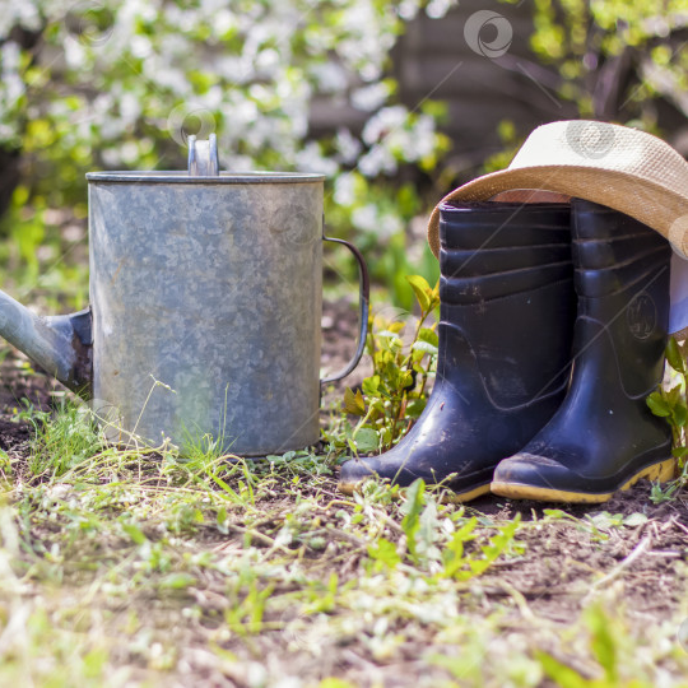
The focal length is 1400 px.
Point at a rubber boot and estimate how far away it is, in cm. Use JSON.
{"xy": [605, 370], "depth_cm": 125.2}
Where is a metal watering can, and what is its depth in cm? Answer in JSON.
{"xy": [149, 292], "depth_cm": 132.5}
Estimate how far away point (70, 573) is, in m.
1.102
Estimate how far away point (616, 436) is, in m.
1.246
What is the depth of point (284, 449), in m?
1.385
